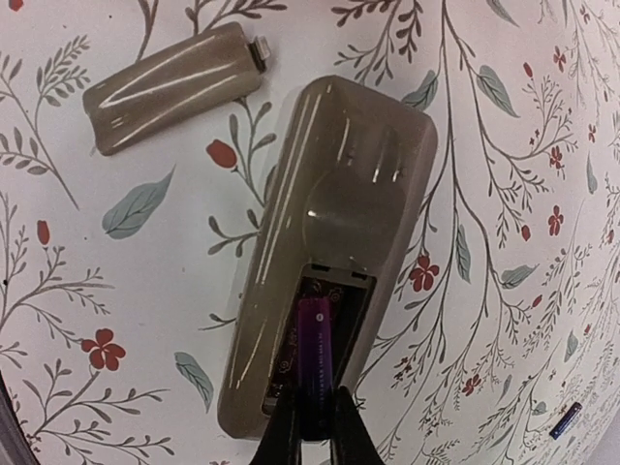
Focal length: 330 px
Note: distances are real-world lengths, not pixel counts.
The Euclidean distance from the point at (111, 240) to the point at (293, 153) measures 0.067 m.
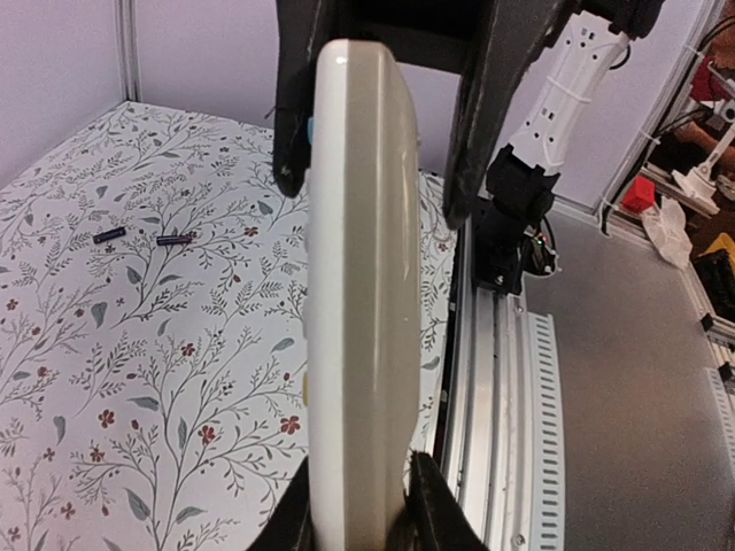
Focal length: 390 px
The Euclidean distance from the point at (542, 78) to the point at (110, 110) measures 0.814 m.
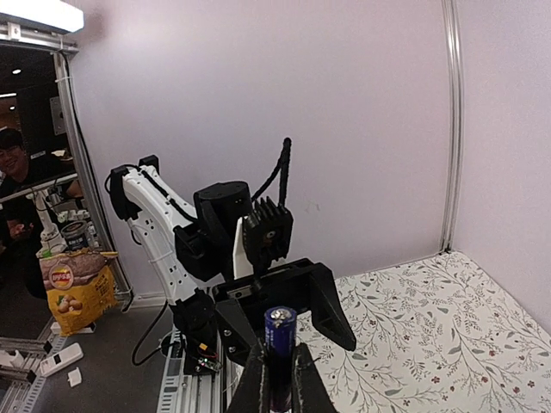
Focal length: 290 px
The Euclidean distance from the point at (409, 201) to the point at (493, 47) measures 0.502 m.
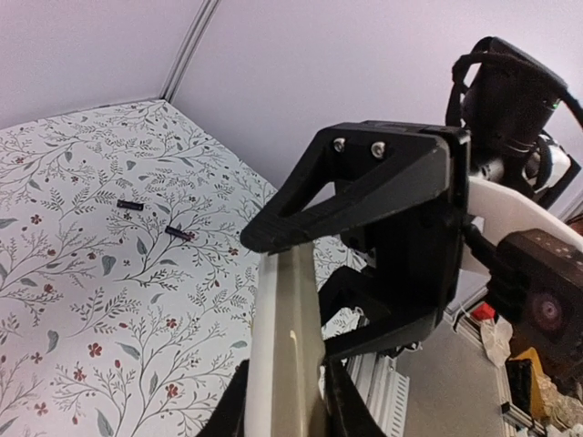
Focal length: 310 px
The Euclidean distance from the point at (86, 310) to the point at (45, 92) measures 0.437 m.
